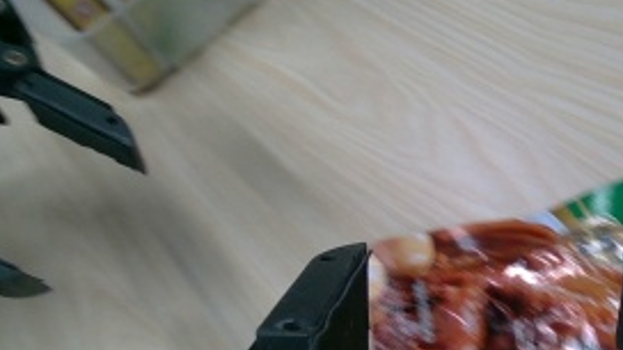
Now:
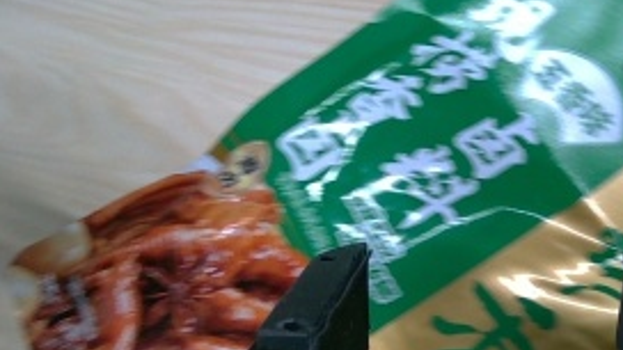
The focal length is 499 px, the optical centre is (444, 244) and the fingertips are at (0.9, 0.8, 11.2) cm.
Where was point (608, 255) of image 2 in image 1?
out of view
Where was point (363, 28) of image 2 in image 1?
out of view
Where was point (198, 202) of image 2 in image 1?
[550, 257]
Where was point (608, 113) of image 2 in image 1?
out of view
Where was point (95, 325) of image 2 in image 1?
[432, 331]
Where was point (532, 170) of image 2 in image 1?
out of view
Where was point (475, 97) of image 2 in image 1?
out of view
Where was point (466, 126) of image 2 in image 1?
out of view
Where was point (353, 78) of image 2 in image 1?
out of view
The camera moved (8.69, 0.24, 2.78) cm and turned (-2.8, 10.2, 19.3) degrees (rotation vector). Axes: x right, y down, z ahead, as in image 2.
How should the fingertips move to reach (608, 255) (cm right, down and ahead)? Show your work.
Same point in image 1: out of view, so can't triangulate
Depth by eye ≈ 13.4 cm
Right of the camera = (x - centre x) × depth / focal length = (608 - 444) × 13.4 / 499 = 4.4 cm
Down from the camera = (y - centre y) × depth / focal length = (255 - 244) × 13.4 / 499 = 0.3 cm
From the fingertips = (right, down, depth) - fingertips = (4.4, 0.3, 13.4) - (0.9, 0.8, 11.2) = (3.5, -0.5, 2.2) cm
Between the fingers? no
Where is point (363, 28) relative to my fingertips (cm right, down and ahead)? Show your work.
Same point in image 1: out of view, so can't triangulate
Depth by eye ≈ 18.0 cm
Right of the camera = (x - centre x) × depth / focal length = (363 - 444) × 18.0 / 499 = -2.9 cm
Down from the camera = (y - centre y) × depth / focal length = (28 - 244) × 18.0 / 499 = -7.8 cm
From the fingertips = (right, down, depth) - fingertips = (-2.9, -7.8, 18.0) - (0.9, 0.8, 11.2) = (-3.8, -8.6, 6.8) cm
Between the fingers? no
